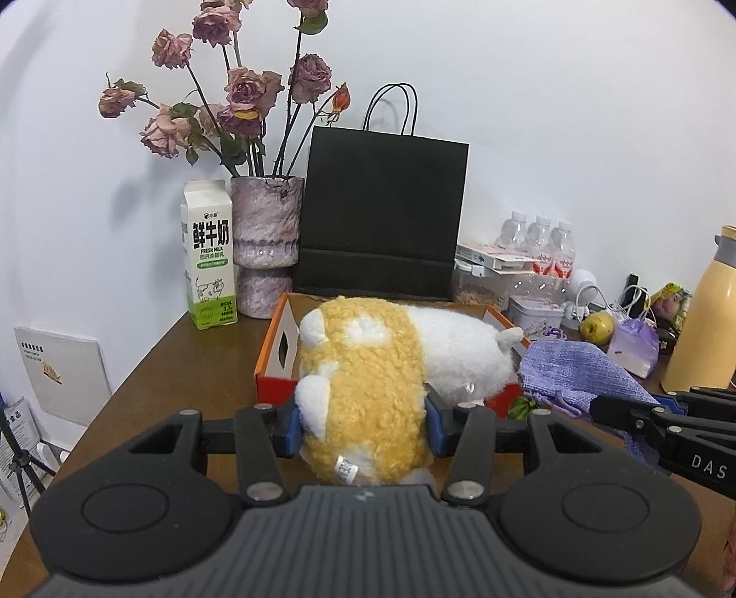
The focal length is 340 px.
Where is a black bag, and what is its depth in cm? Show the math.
Pixel: (382, 216)
Endpoints: (302, 209), (459, 224)
Size in pixels = √((459 - 302)² + (224 - 209)²) = 158 px
Physical size ≈ 25.1 cm
Distance from the camera = focal length × physical size / size in pixels = 340 × 25.1 / 158 = 54.0 cm
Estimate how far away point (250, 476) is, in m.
0.06
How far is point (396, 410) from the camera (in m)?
0.12
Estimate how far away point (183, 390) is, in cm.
36.1
